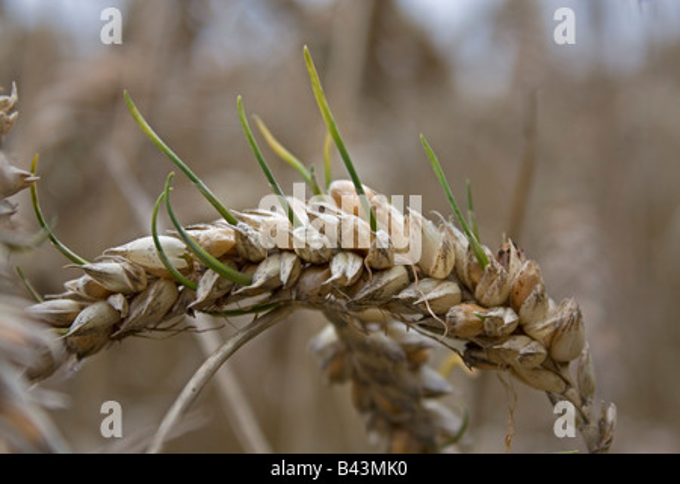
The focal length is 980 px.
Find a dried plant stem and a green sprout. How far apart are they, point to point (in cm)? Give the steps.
Dried plant stem: pixel (210, 372), depth ≈ 14.6 cm
Green sprout: pixel (337, 139), depth ≈ 14.7 cm
Gap in the image plane ≈ 3.9 cm
Depth gap = 14.7 - 14.6 = 0.1 cm
Straight-line distance = sqrt(gap in the image plane^2 + depth gap^2) = sqrt(3.9^2 + 0.1^2) = 3.9 cm
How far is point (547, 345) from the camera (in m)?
0.160
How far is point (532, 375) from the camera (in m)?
0.162
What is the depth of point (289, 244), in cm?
15.1
